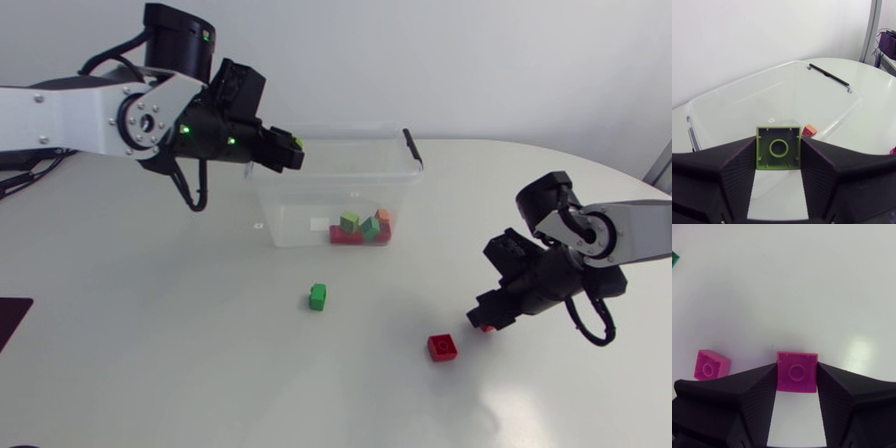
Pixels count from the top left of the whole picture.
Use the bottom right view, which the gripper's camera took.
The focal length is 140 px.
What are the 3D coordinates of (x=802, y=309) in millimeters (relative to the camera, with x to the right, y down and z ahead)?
(19, -28, 142)

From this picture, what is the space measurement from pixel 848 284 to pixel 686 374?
22.9cm

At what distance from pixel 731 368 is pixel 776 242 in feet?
0.524

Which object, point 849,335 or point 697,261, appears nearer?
point 849,335

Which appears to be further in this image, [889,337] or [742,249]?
[742,249]

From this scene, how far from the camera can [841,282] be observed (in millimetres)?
140

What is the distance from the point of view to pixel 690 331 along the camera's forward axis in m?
0.152

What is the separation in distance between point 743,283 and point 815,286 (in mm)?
81

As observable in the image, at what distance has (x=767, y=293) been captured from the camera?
14.6 cm

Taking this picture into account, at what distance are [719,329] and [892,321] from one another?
20.3 centimetres

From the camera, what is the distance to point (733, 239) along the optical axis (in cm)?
15.6

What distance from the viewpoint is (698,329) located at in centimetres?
15.1

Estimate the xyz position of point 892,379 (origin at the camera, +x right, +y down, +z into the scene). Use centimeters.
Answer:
(12.9, 5.6, 12.8)

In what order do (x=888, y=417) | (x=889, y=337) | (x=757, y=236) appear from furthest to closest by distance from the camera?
(x=757, y=236) > (x=889, y=337) > (x=888, y=417)

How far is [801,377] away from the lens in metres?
0.100

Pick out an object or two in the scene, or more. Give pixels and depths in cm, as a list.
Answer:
- red brick (796, 372): 10.1 cm

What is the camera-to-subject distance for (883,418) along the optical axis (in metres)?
0.031

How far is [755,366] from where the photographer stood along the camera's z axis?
143 millimetres
